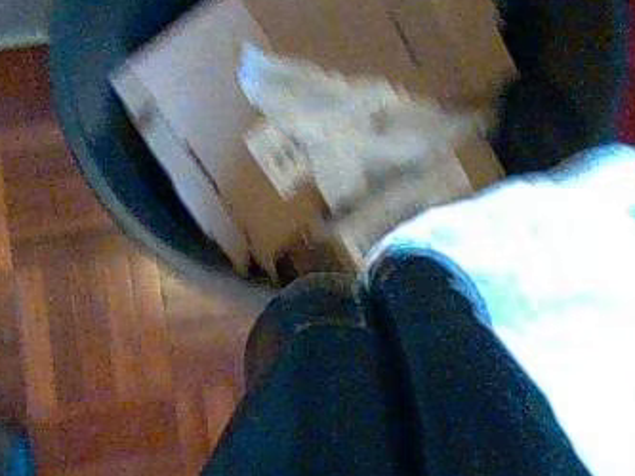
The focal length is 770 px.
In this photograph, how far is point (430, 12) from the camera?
1.642ft

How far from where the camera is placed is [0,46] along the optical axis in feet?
2.274

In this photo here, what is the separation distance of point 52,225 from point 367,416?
66.9 cm

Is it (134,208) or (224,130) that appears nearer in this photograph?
(134,208)

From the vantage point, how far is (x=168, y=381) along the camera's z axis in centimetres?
66.9

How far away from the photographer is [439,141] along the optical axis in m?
0.494

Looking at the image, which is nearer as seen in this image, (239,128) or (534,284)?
(534,284)

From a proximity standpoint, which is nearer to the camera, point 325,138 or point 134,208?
point 134,208

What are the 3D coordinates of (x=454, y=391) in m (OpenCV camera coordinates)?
(0.011, 0.013, 0.063)

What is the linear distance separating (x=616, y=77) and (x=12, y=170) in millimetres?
517

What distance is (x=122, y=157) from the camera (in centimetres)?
45.1

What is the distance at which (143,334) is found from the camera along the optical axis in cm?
67.5

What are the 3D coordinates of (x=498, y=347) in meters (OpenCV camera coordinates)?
(0.017, 0.010, 0.071)

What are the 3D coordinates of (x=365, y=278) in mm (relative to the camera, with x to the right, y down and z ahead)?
(5, 5, 90)

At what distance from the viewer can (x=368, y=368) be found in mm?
67

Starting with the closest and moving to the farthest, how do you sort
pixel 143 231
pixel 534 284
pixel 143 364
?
pixel 534 284
pixel 143 231
pixel 143 364

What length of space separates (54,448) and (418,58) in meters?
0.448

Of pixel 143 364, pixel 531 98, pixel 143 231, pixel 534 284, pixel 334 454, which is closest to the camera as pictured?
pixel 334 454

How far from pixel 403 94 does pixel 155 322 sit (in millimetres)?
307

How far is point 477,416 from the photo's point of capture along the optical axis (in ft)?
0.200

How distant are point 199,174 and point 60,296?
0.259m

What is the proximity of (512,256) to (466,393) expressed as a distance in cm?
4.8

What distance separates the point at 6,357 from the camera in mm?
680
